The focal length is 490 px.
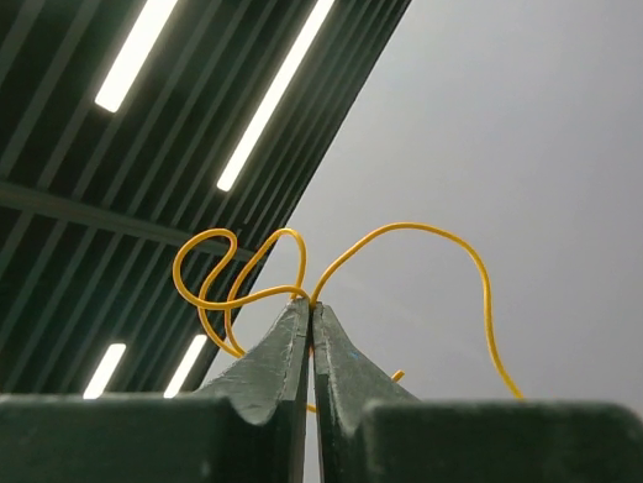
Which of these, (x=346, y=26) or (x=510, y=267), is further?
(x=346, y=26)

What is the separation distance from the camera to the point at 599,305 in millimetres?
651

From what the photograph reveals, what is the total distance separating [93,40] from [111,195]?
0.66 m

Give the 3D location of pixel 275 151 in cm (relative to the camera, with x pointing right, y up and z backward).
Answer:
(-28.8, 56.5, -306.4)

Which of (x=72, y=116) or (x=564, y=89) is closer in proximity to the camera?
(x=564, y=89)

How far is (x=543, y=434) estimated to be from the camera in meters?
0.03

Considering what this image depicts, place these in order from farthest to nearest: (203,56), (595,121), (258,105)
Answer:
(258,105)
(203,56)
(595,121)

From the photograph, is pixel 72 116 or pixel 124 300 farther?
pixel 124 300

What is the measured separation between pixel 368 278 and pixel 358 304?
4.3 cm

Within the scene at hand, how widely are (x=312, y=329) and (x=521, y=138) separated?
0.69 metres

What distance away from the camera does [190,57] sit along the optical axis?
90.38 inches

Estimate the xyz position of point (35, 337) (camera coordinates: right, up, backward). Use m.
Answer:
(-1.315, -0.442, -2.178)

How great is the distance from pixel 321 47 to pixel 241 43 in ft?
2.17

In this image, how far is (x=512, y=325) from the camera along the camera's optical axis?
68.2cm

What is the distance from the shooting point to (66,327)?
7.345 ft

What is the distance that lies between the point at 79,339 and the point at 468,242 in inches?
86.09

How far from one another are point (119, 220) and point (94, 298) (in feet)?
1.41

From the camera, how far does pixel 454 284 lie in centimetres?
71.6

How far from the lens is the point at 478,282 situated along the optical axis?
705 millimetres

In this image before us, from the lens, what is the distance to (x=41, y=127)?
1966mm

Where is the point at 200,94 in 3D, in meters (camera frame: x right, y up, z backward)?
(-0.617, 0.748, -2.475)

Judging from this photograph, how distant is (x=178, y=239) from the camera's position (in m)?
2.55

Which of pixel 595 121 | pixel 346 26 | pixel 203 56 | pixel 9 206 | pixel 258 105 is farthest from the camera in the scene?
pixel 346 26
